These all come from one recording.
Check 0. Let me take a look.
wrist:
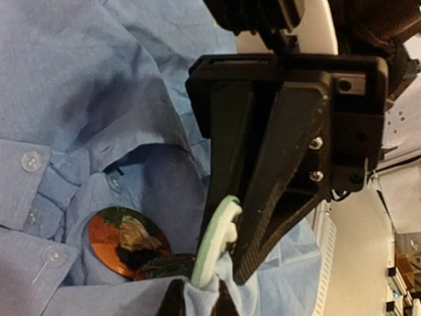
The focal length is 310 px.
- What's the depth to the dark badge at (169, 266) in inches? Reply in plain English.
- From the viewpoint of this photo, the dark badge at (169, 266) is 4.8 in away.
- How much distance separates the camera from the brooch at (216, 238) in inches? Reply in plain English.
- The scene depth at the brooch at (216, 238) is 3.7 in.
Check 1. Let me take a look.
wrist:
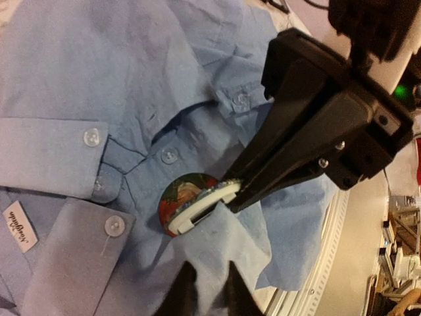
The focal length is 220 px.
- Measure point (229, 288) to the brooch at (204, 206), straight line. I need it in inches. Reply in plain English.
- Straight-line distance, point (229, 288) to the brooch at (204, 206): 1.3 in.
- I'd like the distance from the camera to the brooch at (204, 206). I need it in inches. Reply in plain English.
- The photo places the brooch at (204, 206) at a depth of 3.5 in.
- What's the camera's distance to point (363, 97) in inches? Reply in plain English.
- In camera coordinates, point (363, 97) has a depth of 3.6 in.
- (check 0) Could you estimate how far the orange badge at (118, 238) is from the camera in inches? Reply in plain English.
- Seen from the camera, the orange badge at (118, 238) lies at a depth of 5.6 in.
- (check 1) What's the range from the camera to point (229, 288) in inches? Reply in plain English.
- The distance between the lens and point (229, 288) is 2.7 in.
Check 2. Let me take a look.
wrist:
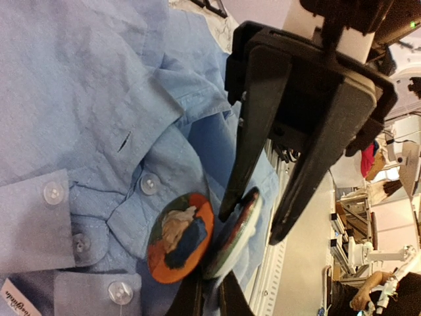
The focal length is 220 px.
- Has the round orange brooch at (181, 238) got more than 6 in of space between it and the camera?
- no
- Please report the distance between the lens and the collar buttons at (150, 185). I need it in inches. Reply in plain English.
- The collar buttons at (150, 185) appear at a camera distance of 4.8 in.
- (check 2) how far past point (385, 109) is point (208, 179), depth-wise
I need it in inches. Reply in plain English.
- The range offset of point (208, 179) beyond point (385, 109) is 5.4 in.
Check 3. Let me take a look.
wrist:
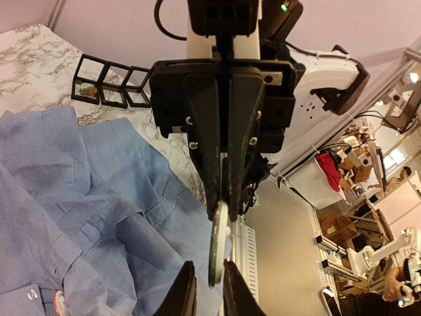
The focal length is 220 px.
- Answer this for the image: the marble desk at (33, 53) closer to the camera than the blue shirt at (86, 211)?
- no
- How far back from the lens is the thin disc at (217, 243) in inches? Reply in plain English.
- Measured from the camera, the thin disc at (217, 243) is 3.3 in away.
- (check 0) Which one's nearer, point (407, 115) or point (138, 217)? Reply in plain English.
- When point (407, 115) and point (138, 217) are compared by distance to the camera, the closer is point (138, 217).
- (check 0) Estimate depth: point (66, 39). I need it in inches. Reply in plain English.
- Looking through the camera, point (66, 39) is about 6.7 in away.
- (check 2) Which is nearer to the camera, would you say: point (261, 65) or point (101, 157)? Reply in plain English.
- Comparing point (261, 65) with point (101, 157), the nearer to the camera is point (261, 65).
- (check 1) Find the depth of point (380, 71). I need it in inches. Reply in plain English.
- The estimated depth of point (380, 71) from the camera is 3.6 in.
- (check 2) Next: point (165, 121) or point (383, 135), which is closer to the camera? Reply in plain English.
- Out of point (165, 121) and point (383, 135), closest to the camera is point (165, 121).
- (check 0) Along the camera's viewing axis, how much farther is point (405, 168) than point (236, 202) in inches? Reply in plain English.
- The depth gap between point (236, 202) and the farther point (405, 168) is 26.5 in.
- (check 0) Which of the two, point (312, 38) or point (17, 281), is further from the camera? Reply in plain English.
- From the camera's viewpoint, the farther of point (312, 38) and point (17, 281) is point (312, 38).
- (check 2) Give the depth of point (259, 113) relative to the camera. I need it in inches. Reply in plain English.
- The estimated depth of point (259, 113) from the camera is 3.6 in.
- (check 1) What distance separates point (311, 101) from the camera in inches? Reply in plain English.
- The photo places point (311, 101) at a depth of 3.8 in.
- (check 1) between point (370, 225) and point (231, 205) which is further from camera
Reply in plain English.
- From the camera's viewpoint, the farther of point (370, 225) and point (231, 205) is point (370, 225).
